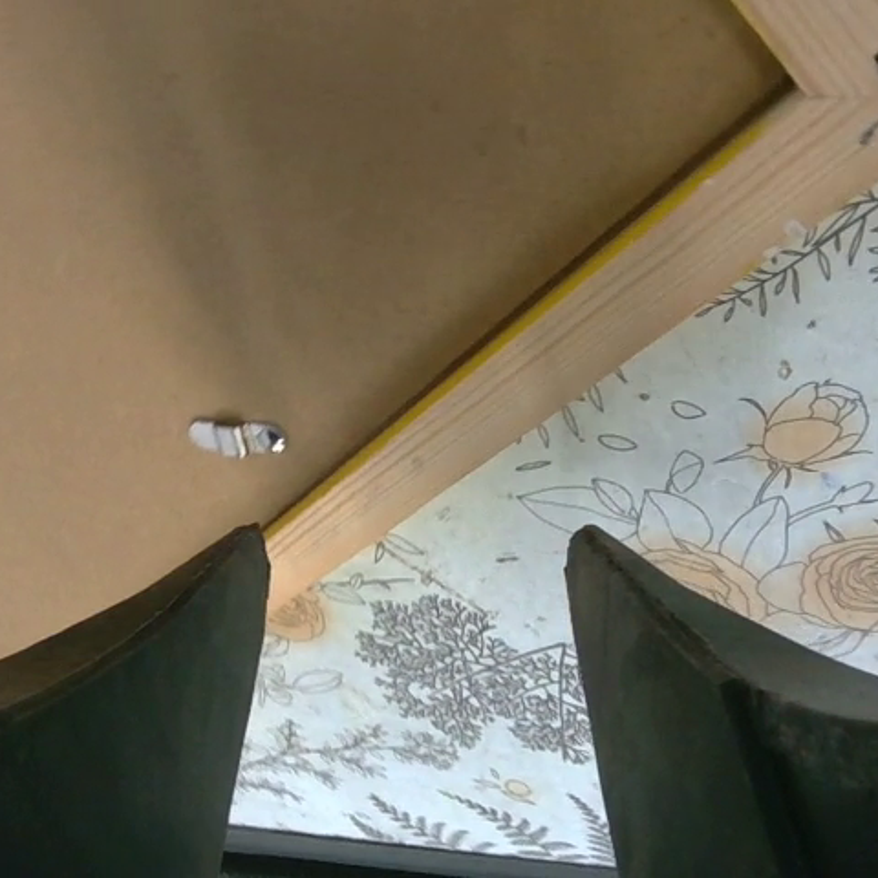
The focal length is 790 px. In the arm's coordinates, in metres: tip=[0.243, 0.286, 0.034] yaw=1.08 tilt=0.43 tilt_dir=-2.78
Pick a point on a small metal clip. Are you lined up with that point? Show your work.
Small metal clip: at (227, 438)
Where the gripper would land: (449, 482)
Gap right in the picture ≈ -0.054 m
Gap up in the picture ≈ -0.001 m
Picture right, in the arm's axes = (cos(yaw), sin(yaw)) = (cos(1.08), sin(1.08)) = (0.471, 0.882)
Picture up, in the arm's axes = (-sin(yaw), cos(yaw)) = (-0.882, 0.471)
Move = gap right × picture right + gap up × picture up = -0.054 × (0.471, 0.882) + (-0.001) × (-0.882, 0.471) = (-0.025, -0.048) m
Target = tip + move = (0.243, 0.286) + (-0.025, -0.048) = (0.218, 0.238) m
Distance to move = √((-0.025)² + (-0.048)²) = 0.054 m
Lined up (within 0.02 m)? 0.054 ≥ 0.02, so no
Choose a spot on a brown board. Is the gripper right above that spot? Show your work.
Brown board: at (39, 227)
Where the gripper would land: (449, 482)
Gap right in the picture ≈ -0.092 m
Gap up in the picture ≈ 0.045 m
Picture right, in the arm's axes = (cos(yaw), sin(yaw)) = (cos(1.08), sin(1.08)) = (0.471, 0.882)
Picture up, in the arm's axes = (-sin(yaw), cos(yaw)) = (-0.882, 0.471)
Move = gap right × picture right + gap up × picture up = -0.092 × (0.471, 0.882) + 0.045 × (-0.882, 0.471) = (-0.083, -0.060) m
Target = tip + move = (0.243, 0.286) + (-0.083, -0.060) = (0.160, 0.226) m
Distance to move = √((-0.083)² + (-0.060)²) = 0.102 m
Lined up (within 0.02 m)? 0.102 ≥ 0.02, so no
